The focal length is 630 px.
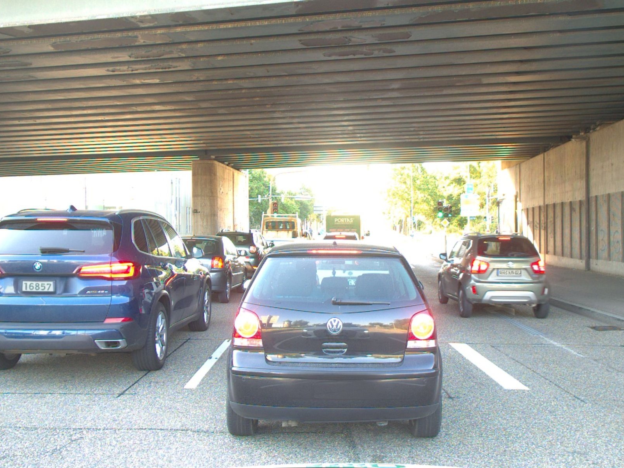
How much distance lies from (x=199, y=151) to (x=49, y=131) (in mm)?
9234

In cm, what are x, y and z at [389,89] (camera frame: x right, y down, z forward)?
(207, -367, 1672)

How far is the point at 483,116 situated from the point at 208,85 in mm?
9393

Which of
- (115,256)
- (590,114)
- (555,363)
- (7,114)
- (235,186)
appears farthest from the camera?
(235,186)

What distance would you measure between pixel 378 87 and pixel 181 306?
9747mm

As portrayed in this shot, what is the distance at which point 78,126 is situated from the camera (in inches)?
850

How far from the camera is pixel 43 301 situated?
619 cm

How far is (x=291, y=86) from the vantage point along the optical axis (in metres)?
16.5

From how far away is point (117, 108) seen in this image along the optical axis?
1877cm

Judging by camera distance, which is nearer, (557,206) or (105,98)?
(105,98)

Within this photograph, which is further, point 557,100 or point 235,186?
point 235,186

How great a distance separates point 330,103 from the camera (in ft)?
60.2

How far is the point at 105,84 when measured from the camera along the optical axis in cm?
1562

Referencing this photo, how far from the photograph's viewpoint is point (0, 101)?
1740 centimetres

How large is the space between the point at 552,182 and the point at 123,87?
57.6 feet

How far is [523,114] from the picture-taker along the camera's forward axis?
802 inches

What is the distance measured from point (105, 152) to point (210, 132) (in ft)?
25.8

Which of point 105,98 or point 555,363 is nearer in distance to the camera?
point 555,363

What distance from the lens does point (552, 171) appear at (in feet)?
84.4

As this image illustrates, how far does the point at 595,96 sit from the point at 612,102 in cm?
124

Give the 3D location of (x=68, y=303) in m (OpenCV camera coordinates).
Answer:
(-2.38, 0.65, 6.22)

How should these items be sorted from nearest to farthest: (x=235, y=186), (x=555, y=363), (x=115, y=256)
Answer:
(x=115, y=256)
(x=555, y=363)
(x=235, y=186)

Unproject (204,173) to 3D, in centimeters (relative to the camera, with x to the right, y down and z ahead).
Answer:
(-511, -277, 3017)
